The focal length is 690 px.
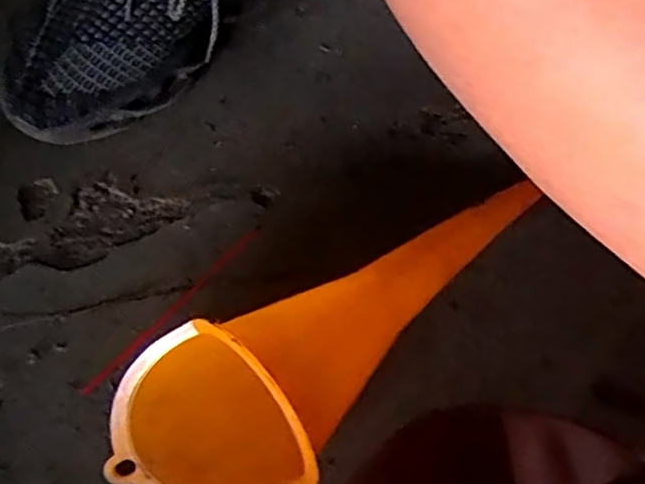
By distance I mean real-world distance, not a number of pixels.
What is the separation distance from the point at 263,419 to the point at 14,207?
20.2 centimetres

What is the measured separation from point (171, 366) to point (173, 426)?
0.089 feet

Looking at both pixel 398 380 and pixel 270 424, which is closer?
pixel 270 424

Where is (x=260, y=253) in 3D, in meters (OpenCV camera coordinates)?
(-0.034, 0.006, 0.372)

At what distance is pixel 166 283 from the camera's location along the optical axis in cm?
35.6

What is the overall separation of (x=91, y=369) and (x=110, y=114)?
0.154 metres

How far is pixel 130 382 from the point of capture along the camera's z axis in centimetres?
28.5

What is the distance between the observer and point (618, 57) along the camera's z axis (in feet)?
0.453

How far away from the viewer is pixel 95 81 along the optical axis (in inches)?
15.02

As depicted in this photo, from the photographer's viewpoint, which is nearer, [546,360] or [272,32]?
[546,360]

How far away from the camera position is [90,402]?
31.8 cm

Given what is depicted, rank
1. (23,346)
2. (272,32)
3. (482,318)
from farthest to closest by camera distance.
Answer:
(272,32) > (482,318) > (23,346)

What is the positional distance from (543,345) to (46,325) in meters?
0.246

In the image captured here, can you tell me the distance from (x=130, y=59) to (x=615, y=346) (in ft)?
1.001

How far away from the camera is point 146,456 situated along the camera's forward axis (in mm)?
291

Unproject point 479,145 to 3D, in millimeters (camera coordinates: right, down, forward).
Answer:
(97, -60, 429)

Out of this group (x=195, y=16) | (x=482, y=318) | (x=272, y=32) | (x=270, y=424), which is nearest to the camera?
(x=270, y=424)

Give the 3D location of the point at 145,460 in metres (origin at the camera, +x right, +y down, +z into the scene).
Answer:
(-0.074, 0.091, 0.291)

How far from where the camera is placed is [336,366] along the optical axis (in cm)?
27.7

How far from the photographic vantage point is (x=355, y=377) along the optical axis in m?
0.287

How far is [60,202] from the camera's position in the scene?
14.90 inches

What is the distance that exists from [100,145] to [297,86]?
0.443 feet

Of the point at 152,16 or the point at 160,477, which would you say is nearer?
the point at 160,477
